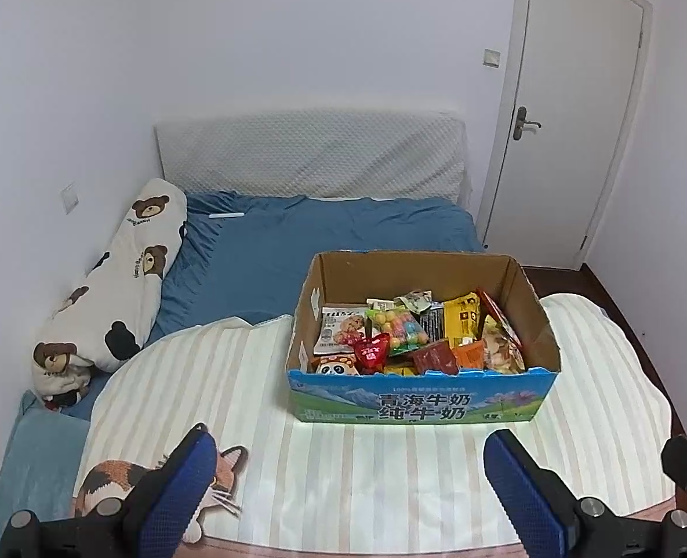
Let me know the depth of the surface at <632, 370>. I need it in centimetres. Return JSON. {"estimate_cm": 47.0}
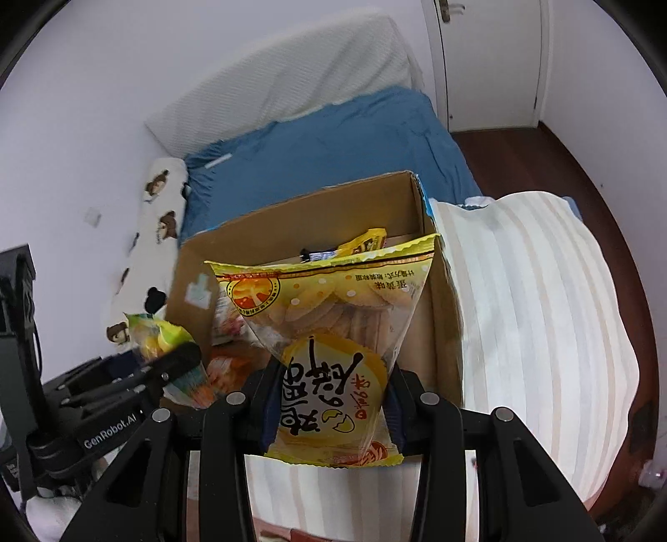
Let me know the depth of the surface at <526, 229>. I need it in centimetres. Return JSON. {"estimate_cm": 26.1}
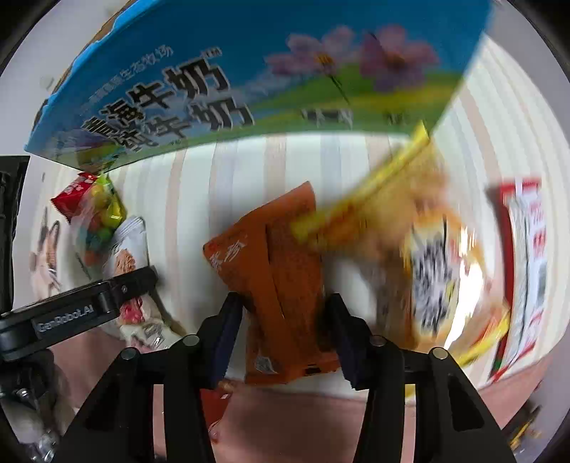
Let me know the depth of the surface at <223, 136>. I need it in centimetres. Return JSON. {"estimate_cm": 14.1}
